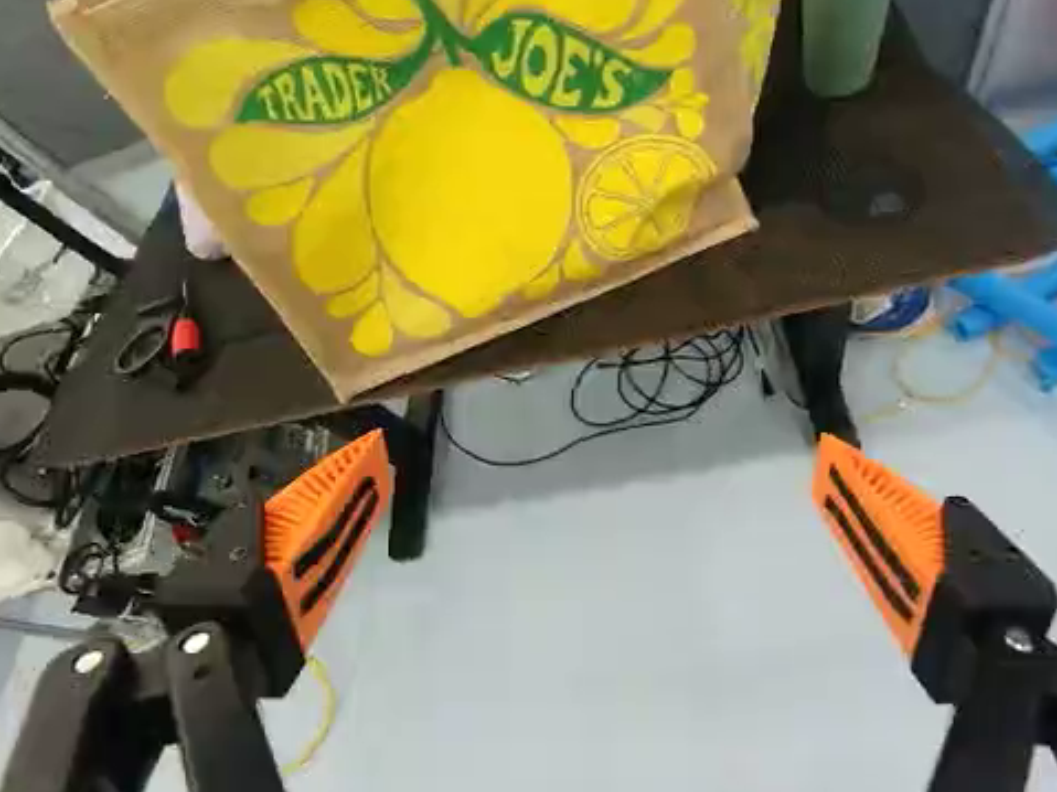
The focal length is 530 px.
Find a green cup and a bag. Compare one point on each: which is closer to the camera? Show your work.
Green cup: at (850, 31), depth ≈ 52.6 cm
Bag: at (453, 113), depth ≈ 40.4 cm
Comparison: 40.4 < 52.6
Closer: bag
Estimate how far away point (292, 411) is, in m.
0.528
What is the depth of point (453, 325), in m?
0.477
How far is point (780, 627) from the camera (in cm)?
86.5
